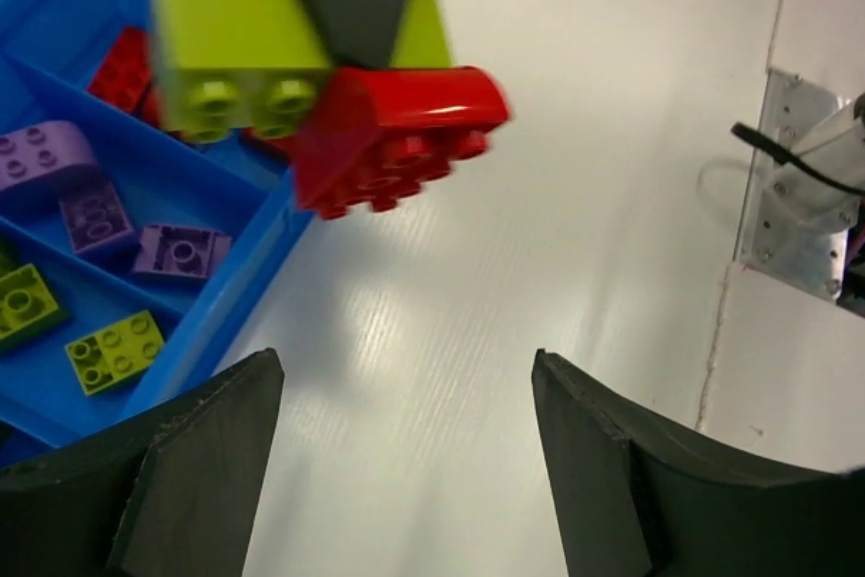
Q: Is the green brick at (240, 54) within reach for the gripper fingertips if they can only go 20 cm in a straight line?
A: yep
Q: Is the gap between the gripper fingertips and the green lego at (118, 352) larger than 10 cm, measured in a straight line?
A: yep
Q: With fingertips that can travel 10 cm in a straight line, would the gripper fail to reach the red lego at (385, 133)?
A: nope
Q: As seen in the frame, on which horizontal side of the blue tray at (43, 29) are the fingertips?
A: right
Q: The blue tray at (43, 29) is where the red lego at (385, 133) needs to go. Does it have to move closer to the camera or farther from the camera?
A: farther
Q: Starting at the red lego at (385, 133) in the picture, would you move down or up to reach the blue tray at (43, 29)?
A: up
